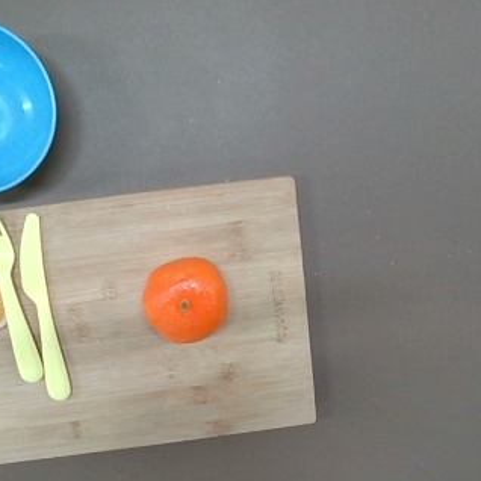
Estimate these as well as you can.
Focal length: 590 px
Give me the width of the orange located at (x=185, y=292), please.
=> Probably around 6.9 centimeters.
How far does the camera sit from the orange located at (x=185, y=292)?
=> Somewhere near 48.2 centimeters.
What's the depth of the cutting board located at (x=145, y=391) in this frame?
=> Estimated at 55.5 centimeters.
